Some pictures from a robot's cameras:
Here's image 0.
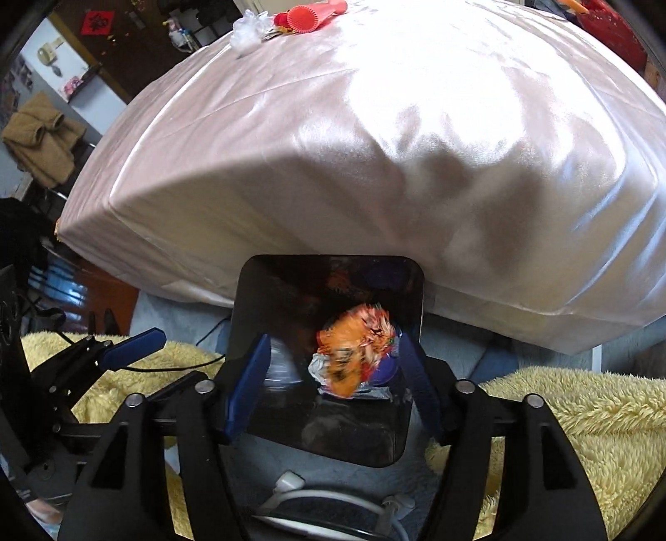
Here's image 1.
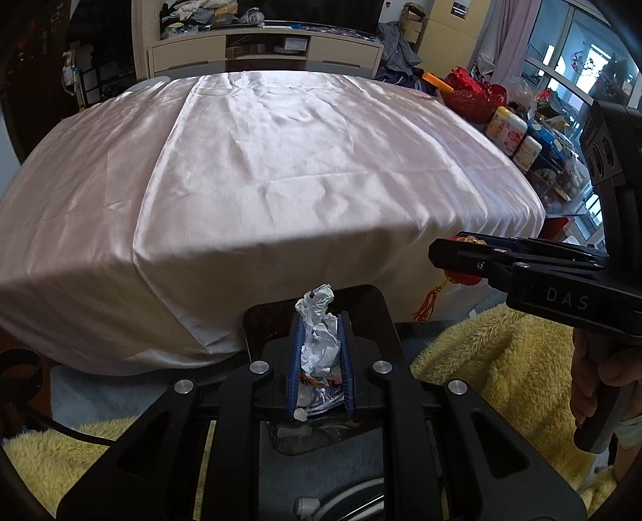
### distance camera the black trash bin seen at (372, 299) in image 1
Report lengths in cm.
About 34.4 centimeters.

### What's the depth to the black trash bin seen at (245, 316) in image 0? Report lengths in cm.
About 27.1 centimeters.

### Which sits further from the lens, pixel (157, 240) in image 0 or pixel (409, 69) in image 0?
Pixel (157, 240) in image 0.

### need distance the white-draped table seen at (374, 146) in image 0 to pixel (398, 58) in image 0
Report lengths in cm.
About 8.6 centimeters.

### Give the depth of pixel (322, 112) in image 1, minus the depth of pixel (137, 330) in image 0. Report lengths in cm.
-29.5 centimeters.

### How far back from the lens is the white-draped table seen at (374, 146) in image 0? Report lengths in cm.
About 9.1 centimeters.

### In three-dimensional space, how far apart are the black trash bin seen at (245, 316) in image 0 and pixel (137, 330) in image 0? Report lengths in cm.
About 64.1 centimeters.

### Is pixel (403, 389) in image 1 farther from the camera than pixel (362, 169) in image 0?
No.

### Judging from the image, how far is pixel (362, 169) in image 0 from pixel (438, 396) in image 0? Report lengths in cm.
About 9.2 centimeters.

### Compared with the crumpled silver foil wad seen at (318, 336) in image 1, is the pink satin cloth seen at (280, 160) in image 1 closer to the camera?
No.

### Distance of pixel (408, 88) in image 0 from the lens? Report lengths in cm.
About 9.6 centimeters.

